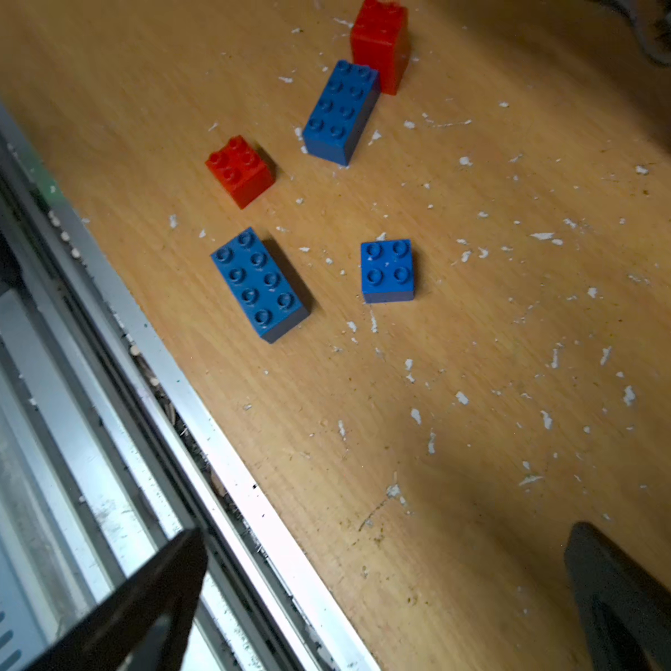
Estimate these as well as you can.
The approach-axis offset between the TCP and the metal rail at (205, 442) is twelve centimetres.
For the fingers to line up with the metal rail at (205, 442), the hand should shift eleven centimetres left.
